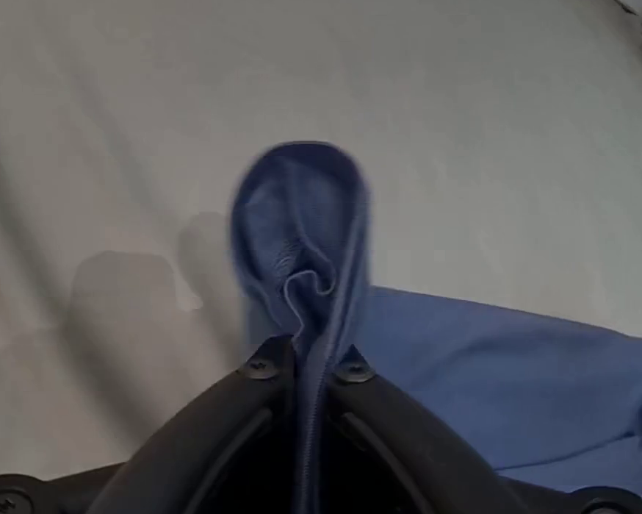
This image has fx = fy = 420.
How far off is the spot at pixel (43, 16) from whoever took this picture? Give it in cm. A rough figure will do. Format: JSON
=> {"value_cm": 23}
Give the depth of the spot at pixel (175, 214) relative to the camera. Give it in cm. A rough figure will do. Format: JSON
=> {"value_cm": 24}
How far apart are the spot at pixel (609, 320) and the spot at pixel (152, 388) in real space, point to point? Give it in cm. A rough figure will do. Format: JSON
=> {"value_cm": 41}
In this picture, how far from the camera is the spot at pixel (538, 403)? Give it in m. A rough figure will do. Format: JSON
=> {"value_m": 0.27}
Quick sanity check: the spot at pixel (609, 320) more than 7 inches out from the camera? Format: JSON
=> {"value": true}
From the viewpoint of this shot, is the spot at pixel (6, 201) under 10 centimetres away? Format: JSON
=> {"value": false}
